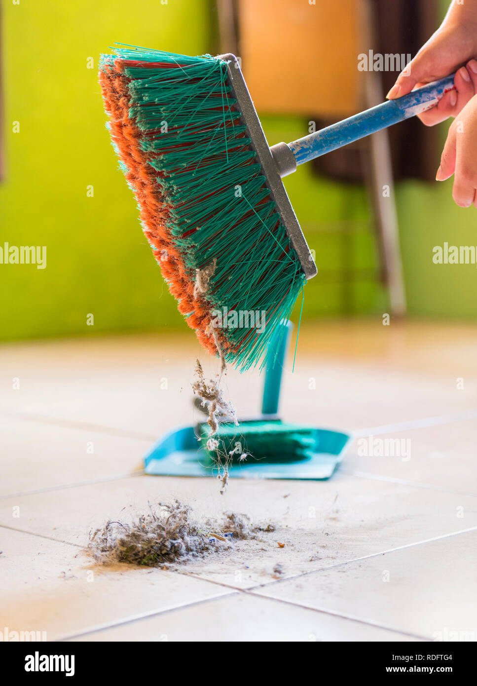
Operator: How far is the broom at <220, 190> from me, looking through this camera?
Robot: 45.4 inches
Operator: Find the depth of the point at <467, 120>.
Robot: 44.5 inches
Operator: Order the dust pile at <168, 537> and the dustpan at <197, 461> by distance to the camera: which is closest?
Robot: The dust pile
